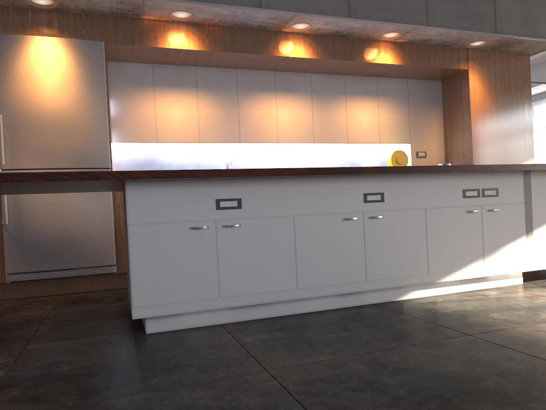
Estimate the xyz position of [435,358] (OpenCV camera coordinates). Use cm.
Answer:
(64, 64, 211)

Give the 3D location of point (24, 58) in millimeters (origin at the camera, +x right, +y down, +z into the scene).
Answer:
(-2488, -1444, 4368)

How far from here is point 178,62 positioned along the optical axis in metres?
5.36

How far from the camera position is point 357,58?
5.66m

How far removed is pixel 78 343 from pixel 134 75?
3505mm

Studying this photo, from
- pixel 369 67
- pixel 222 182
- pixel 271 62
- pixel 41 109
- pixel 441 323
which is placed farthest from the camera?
pixel 369 67

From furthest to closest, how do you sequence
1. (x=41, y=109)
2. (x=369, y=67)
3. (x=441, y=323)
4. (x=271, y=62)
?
(x=369, y=67)
(x=271, y=62)
(x=41, y=109)
(x=441, y=323)

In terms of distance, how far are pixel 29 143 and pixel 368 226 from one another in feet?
10.7

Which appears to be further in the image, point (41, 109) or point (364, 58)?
point (364, 58)

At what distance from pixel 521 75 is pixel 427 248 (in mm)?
4352

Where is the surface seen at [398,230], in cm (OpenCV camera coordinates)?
(76, 11, 338)

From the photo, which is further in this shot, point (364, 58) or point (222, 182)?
point (364, 58)

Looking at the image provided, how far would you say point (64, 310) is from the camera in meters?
3.69

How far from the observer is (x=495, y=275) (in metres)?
3.76

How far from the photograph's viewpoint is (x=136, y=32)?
478 centimetres

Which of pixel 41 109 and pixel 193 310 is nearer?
pixel 193 310

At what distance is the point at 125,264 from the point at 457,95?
4.79 m

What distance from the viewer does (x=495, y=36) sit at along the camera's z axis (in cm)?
584

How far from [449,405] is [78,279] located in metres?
4.00

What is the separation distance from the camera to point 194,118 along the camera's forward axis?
5.51 meters

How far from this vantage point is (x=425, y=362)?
2.06 metres

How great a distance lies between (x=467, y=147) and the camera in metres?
6.32

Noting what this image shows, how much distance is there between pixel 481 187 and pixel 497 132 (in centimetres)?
317
